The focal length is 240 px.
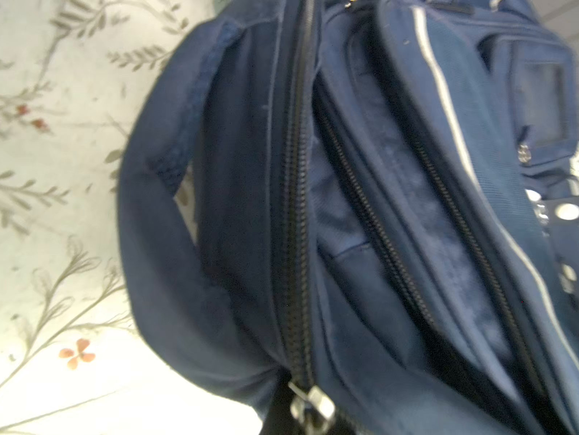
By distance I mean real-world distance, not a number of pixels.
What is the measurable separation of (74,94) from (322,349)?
0.15 metres

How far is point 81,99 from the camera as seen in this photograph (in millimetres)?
115

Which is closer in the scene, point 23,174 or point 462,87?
point 23,174

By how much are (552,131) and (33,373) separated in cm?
42.3

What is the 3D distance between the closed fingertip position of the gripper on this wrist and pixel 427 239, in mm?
67

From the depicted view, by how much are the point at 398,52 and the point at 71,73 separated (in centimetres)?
15.0

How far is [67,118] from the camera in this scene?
113 millimetres

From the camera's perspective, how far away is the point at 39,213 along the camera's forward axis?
0.11 metres

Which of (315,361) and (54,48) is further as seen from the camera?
(54,48)

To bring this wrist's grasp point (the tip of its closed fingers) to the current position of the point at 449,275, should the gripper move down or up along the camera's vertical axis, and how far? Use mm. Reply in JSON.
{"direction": "up", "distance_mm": 29}

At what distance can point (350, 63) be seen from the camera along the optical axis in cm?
11.4

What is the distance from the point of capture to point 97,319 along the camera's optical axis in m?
0.12

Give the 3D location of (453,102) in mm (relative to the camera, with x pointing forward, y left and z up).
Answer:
(124, -87, 57)

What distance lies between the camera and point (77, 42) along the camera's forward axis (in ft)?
0.38

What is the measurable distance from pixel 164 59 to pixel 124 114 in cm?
3.4

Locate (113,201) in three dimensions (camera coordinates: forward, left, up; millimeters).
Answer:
(120, 82, 7)

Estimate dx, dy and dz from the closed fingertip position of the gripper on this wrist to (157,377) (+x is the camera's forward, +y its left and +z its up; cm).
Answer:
(3.2, 7.1, -2.4)

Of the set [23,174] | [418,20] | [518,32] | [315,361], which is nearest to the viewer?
[315,361]

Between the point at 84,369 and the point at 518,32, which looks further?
the point at 518,32

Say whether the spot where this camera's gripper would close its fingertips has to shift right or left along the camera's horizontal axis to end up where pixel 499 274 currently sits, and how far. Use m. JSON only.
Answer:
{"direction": "right", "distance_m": 0.082}

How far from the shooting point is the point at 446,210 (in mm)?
103

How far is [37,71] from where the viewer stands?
0.11m

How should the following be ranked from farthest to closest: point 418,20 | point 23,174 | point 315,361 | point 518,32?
point 518,32 > point 418,20 > point 23,174 > point 315,361

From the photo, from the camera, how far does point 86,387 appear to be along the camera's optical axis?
114mm

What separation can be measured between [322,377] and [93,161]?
12.8 cm

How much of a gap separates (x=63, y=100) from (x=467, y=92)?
201mm

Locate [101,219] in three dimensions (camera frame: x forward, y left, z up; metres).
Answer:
(0.117, 0.086, -0.001)
